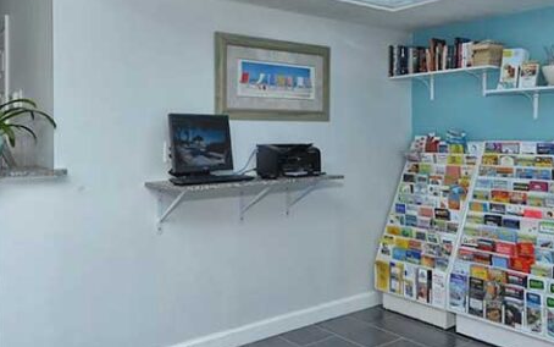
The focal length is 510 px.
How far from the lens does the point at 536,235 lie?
3.27m

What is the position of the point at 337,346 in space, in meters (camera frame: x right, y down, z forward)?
(0.40, 1.13, 3.42)

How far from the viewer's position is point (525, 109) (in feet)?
11.9

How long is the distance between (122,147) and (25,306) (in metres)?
0.95

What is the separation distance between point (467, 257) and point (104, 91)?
259 centimetres

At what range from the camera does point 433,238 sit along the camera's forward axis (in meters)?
3.83

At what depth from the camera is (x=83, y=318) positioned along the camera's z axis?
2841 millimetres

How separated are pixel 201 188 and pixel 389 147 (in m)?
2.05

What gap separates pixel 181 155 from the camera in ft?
9.62

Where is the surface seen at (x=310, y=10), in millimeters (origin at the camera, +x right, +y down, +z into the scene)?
(236, -1142, 3557)

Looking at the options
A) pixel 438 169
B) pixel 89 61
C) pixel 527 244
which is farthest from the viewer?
pixel 438 169

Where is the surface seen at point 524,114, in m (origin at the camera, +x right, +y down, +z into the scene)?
(1.77, -0.43, 3.64)

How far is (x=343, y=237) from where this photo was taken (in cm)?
402

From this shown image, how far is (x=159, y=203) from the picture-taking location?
10.1ft

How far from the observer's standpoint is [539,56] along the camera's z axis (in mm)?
3500

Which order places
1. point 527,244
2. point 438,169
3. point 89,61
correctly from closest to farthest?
point 89,61
point 527,244
point 438,169

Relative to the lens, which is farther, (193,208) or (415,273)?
(415,273)

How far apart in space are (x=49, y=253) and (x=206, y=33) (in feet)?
5.15

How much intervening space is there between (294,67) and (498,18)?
5.16ft

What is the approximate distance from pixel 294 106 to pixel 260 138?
36 cm

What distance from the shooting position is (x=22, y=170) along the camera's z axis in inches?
105

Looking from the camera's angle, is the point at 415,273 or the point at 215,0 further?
the point at 415,273

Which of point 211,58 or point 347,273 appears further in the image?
point 347,273
